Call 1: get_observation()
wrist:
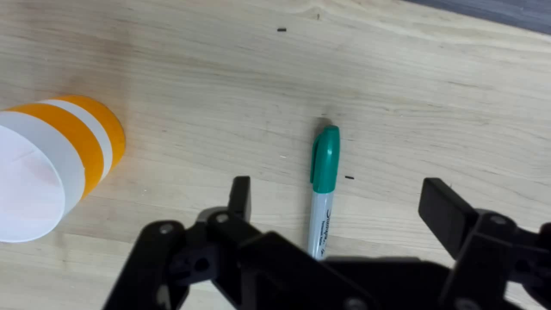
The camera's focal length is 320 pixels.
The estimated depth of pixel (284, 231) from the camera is twenty-eight centimetres.
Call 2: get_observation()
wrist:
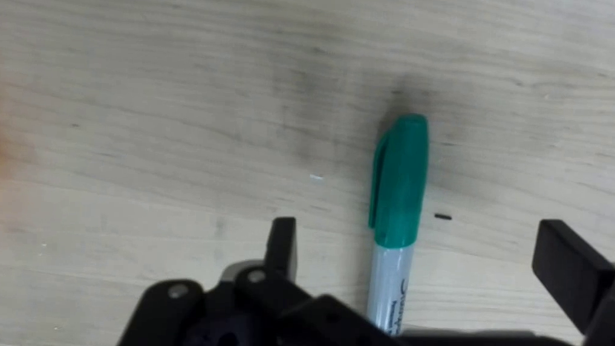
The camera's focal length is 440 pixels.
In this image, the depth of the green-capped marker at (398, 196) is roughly seventeen centimetres.
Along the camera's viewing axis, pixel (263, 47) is seventeen centimetres out.
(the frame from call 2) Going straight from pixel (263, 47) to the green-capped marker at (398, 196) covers eight centimetres.
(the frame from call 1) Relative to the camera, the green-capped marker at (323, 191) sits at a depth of twenty-four centimetres.
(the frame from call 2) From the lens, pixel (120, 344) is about nine centimetres away.
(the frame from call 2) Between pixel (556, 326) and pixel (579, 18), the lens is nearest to pixel (579, 18).
